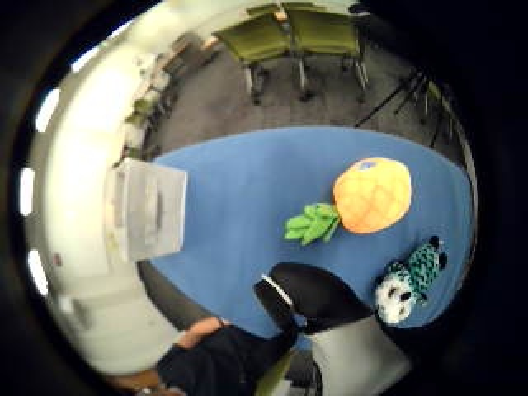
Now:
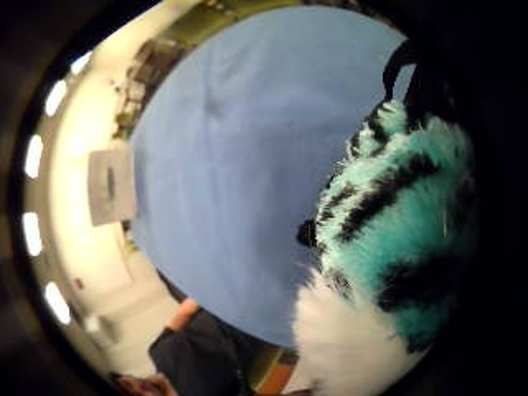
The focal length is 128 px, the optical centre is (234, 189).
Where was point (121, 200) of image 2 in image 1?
[166, 232]
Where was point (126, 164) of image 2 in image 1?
[177, 190]
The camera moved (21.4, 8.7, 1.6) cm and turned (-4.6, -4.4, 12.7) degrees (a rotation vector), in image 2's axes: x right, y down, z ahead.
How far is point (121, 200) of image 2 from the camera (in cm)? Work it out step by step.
Match in image 1: (166, 232)
Lens distortion: too large to triangulate
Depth ≈ 29.8 cm
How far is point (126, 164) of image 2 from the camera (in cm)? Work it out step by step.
Match in image 1: (177, 190)
Lens distortion: too large to triangulate
Depth ≈ 31.7 cm
